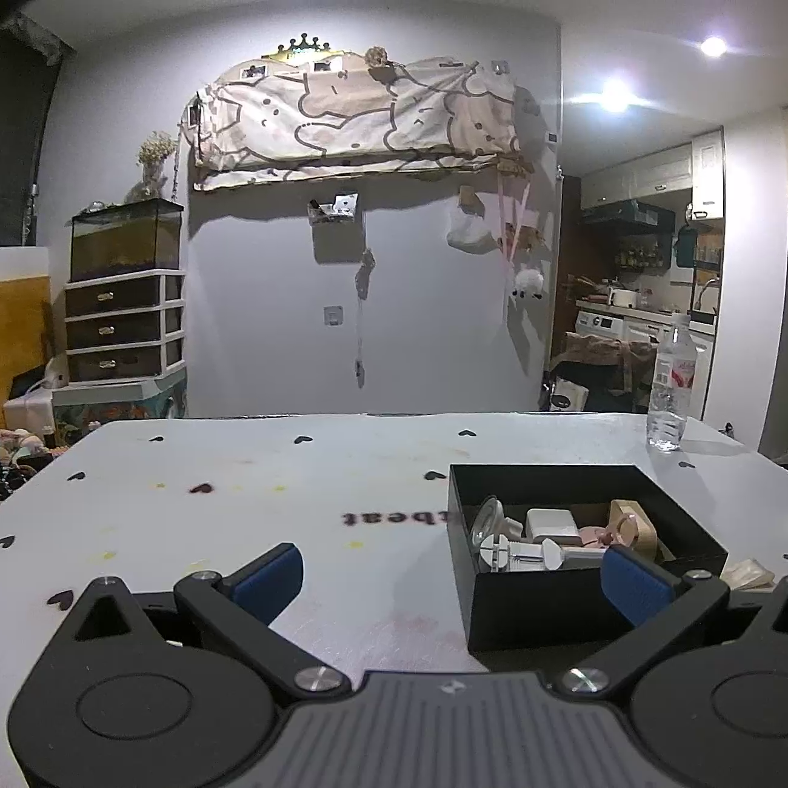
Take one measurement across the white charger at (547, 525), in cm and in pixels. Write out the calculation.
Actual size ≈ 4.8 cm
Edge pixels: (526, 523), (577, 528)
Size in the image = sqrt((577 - 526)^2 + (528 - 523)^2) = 51 px
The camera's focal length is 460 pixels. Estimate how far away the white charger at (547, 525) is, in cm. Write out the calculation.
Depth = focal length * actual size / size in the image = 460 * 4.8 / 51 = 43.3 cm
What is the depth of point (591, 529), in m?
0.414
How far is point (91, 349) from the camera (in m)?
0.913
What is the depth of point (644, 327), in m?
2.512
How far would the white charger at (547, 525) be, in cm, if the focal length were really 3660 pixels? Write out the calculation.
Depth = focal length * actual size / size in the image = 3660 * 4.8 / 51 = 344.5 cm
